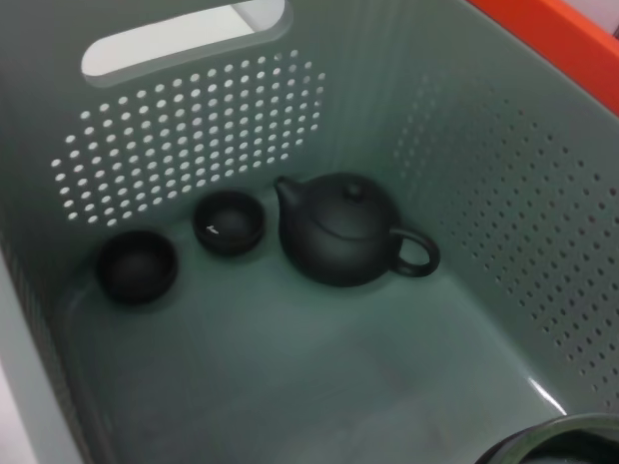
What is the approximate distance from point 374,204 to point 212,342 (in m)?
0.13

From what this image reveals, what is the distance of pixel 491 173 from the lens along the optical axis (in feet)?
1.10

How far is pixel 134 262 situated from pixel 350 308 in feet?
0.44

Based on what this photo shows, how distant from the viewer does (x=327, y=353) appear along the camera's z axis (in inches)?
14.07

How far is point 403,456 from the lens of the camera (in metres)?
0.33

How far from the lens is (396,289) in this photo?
0.39 metres

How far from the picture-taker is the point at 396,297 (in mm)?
386

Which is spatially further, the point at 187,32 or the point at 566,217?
the point at 187,32

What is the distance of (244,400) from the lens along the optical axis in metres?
0.33

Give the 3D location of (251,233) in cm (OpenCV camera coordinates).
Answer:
(-3.7, 0.1, 38.4)

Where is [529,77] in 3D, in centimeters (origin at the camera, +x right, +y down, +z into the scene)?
(10.5, -7.4, 29.1)

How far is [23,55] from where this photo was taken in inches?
9.58

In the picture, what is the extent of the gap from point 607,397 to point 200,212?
25.9 centimetres

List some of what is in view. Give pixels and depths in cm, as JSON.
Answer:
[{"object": "black teapot", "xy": [348, 244], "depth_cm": 35.6}]

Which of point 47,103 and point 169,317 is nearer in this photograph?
point 47,103

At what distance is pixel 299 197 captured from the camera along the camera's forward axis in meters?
0.37

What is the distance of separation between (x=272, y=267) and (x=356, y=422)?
0.11 metres

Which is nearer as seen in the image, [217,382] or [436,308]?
[217,382]
